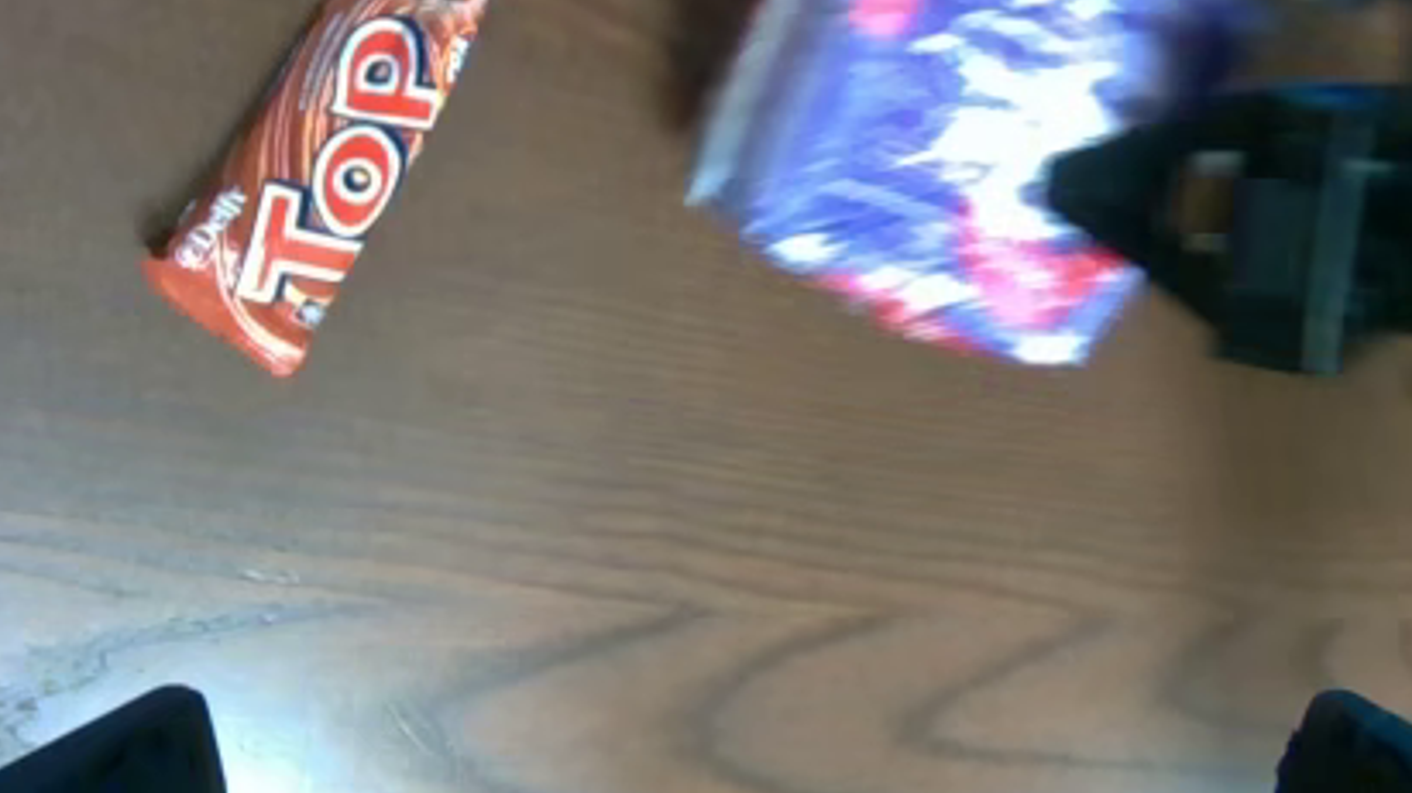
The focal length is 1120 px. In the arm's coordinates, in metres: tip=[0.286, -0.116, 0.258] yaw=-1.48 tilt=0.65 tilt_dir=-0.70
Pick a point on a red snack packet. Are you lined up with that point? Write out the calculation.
Red snack packet: pixel (269, 238)
Going straight down, the gripper lands at: (312, 455)
Error right in the picture ~ -0.014 m
Error up in the picture ~ 0.063 m
Picture right, in the arm's axes = (cos(yaw), sin(yaw)) = (cos(-1.48), sin(-1.48)) = (0.091, -0.996)
Picture up, in the arm's axes = (-sin(yaw), cos(yaw)) = (0.996, 0.091)
Move = error right * picture right + error up * picture up = -0.014 * (0.091, -0.996) + 0.063 * (0.996, 0.091) = (0.061, 0.020) m
Goal = tip + move = (0.286, -0.116) + (0.061, 0.020) = (0.347, -0.096) m
Length of the move = sqrt(0.061**2 + 0.020**2) = 0.064 m
Lined up (within 0.02 m)? 0.064 >= 0.02, so no
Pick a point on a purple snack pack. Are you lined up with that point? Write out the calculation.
Purple snack pack: pixel (987, 25)
Going straight down, the gripper lands at: (312, 455)
Error right in the picture ~ 0.161 m
Error up in the picture ~ 0.125 m
Picture right, in the arm's axes = (cos(yaw), sin(yaw)) = (cos(-1.48), sin(-1.48)) = (0.091, -0.996)
Picture up, in the arm's axes = (-sin(yaw), cos(yaw)) = (0.996, 0.091)
Move = error right * picture right + error up * picture up = 0.161 * (0.091, -0.996) + 0.125 * (0.996, 0.091) = (0.139, -0.149) m
Goal = tip + move = (0.286, -0.116) + (0.139, -0.149) = (0.425, -0.265) m
Length of the move = sqrt(0.139**2 + (-0.149)**2) = 0.204 m
Lined up (within 0.02 m)? 0.204 >= 0.02, so no
